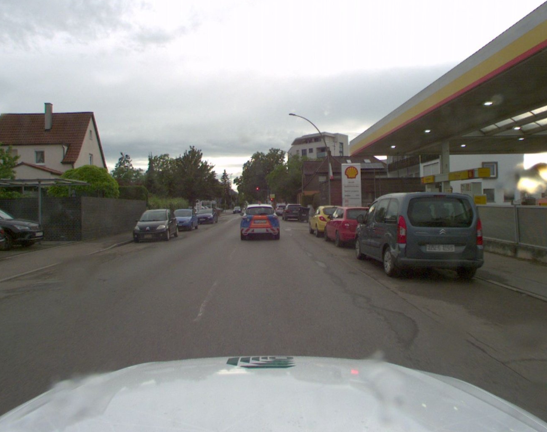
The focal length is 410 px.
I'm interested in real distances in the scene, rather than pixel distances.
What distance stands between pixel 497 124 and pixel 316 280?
63.0 ft

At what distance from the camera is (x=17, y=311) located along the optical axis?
6309 millimetres

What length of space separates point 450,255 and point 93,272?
8.15 m

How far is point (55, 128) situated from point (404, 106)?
3225cm

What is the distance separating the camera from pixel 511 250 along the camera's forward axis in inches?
440

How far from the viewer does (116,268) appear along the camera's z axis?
34.8 ft

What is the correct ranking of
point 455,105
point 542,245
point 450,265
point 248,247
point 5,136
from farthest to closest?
point 5,136, point 455,105, point 248,247, point 542,245, point 450,265

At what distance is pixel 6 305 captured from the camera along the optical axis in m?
6.75

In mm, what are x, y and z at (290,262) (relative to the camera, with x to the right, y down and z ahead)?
(409, 1190, 10734)

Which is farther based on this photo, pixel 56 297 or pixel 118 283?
pixel 118 283

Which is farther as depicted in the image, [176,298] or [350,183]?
[350,183]

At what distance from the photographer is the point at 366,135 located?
2546 cm

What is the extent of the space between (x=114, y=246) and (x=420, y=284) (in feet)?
42.4

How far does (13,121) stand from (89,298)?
126ft

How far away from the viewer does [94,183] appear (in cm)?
2342

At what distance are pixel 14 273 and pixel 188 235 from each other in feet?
39.5

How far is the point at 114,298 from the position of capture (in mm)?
6978

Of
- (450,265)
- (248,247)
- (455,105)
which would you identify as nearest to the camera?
(450,265)

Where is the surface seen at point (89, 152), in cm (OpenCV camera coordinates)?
(-1776, -600, 3809)

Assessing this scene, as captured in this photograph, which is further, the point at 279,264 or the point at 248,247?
the point at 248,247

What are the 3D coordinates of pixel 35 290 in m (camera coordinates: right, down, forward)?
(-4.85, 1.48, 8.11)

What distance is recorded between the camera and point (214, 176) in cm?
5208

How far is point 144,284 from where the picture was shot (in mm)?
8167
